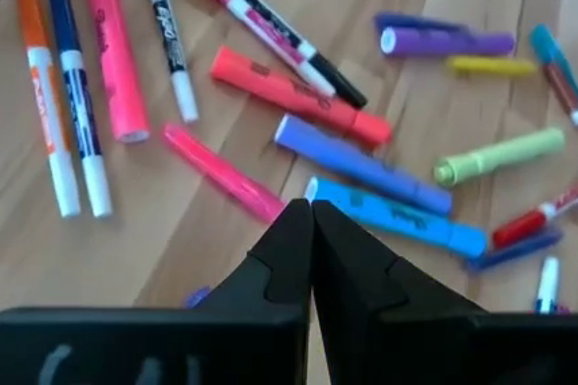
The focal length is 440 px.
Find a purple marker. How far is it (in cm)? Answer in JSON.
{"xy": [325, 149], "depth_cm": 25.7}
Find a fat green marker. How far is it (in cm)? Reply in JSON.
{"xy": [471, 164], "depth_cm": 28.9}
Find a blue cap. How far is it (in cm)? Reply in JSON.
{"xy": [66, 36], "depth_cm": 23.2}
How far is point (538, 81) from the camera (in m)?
0.366
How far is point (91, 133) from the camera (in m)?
0.220
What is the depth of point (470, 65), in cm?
33.3
